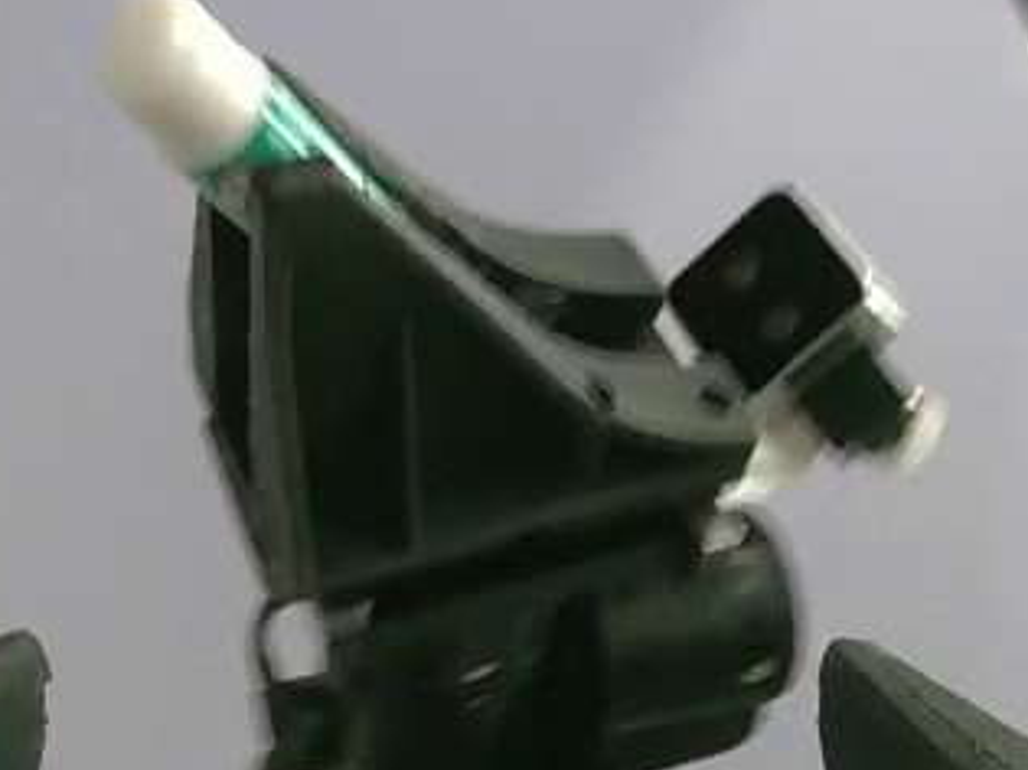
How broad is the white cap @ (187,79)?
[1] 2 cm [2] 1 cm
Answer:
1
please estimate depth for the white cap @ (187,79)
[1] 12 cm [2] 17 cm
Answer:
2
